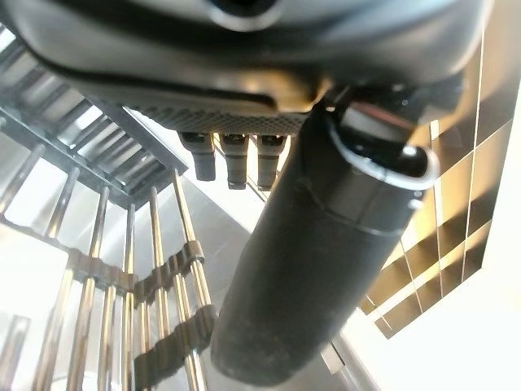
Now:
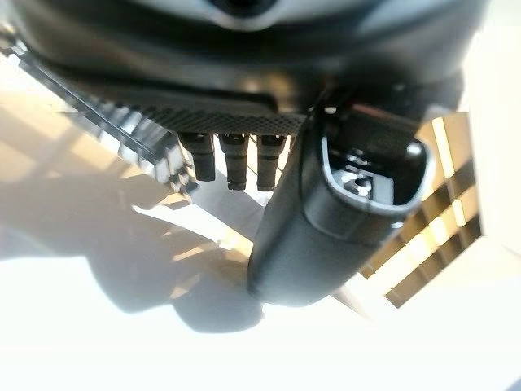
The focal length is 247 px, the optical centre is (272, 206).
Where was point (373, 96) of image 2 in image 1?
on the gripper
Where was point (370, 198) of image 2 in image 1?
moved
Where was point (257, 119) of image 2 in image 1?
on the gripper
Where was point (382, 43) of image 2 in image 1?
on the gripper
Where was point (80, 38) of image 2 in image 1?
on the gripper
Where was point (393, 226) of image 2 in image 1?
on the gripper
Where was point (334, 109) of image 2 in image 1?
on the gripper
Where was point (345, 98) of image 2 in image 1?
on the gripper
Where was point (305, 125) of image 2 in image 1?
on the gripper
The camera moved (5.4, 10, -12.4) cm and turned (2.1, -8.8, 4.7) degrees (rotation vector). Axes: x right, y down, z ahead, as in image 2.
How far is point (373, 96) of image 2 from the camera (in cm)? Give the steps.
In image 1: it moves with the camera, so can't triangulate
Depth ≈ 5.1 cm
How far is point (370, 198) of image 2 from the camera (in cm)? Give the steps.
In image 1: it moved, so can't triangulate
Depth ≈ 5.3 cm
